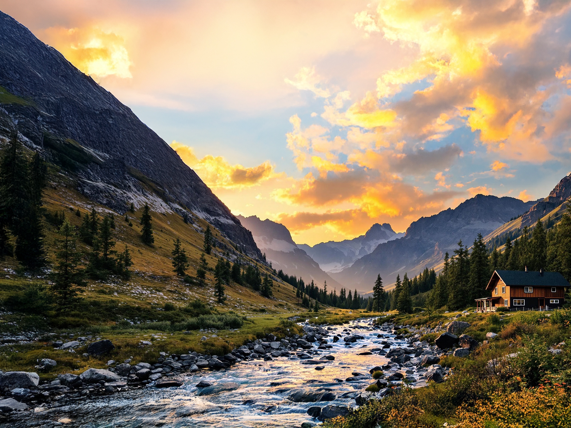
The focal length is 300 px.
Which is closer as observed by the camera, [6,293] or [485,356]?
[485,356]

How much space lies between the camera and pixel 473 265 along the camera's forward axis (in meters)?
80.7

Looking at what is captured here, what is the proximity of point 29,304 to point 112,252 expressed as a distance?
3161cm

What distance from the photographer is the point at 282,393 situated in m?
23.2

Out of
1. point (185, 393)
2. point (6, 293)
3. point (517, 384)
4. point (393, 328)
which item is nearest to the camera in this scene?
point (517, 384)

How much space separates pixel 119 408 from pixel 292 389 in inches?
490

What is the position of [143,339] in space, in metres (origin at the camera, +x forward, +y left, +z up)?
(31.08, 15.25, -13.35)

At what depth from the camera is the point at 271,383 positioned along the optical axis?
84.9 feet

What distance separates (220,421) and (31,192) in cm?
5365

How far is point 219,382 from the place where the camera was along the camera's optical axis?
83.7 ft

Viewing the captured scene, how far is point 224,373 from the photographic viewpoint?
93.6 feet

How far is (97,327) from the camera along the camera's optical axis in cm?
3289

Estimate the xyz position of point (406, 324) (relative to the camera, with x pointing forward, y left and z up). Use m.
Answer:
(67.01, -25.45, -23.63)

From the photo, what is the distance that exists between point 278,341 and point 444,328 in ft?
81.3

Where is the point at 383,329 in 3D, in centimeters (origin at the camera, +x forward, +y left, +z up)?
(7162, -2202, -2667)

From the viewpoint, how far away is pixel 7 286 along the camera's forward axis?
31860 millimetres

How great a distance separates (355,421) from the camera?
13967mm

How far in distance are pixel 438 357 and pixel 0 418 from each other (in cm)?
3386

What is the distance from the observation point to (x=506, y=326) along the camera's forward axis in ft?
107

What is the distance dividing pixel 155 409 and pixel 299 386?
11.3m

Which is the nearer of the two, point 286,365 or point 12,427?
point 12,427

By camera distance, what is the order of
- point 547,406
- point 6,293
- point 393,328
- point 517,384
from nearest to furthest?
1. point 547,406
2. point 517,384
3. point 6,293
4. point 393,328

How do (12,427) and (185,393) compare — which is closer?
(12,427)
